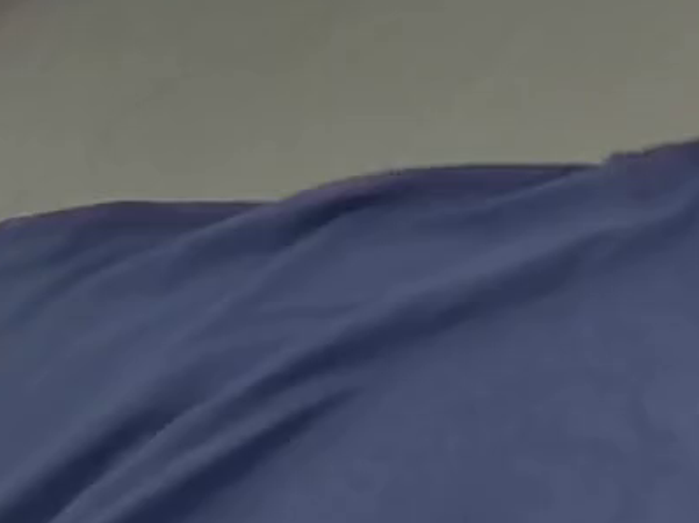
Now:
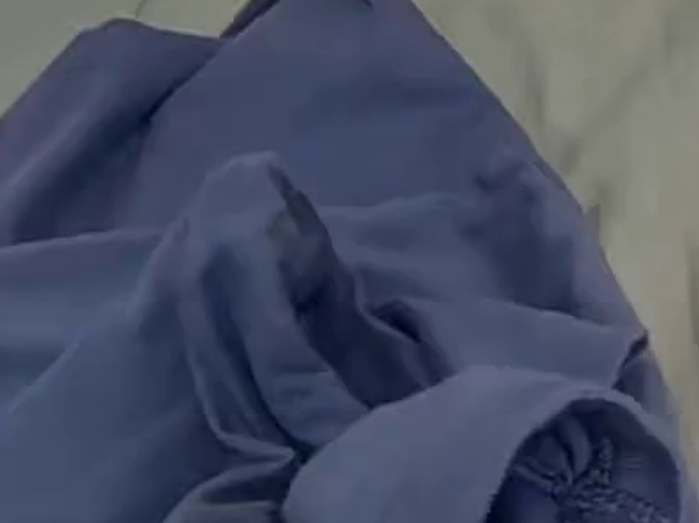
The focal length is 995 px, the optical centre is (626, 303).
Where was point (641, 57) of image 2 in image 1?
out of view
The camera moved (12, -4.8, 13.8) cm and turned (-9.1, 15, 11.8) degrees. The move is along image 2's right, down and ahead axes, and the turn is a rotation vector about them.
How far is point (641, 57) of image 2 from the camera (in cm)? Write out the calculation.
Match in image 1: out of view, so can't triangulate
Depth by eye: about 33.0 cm
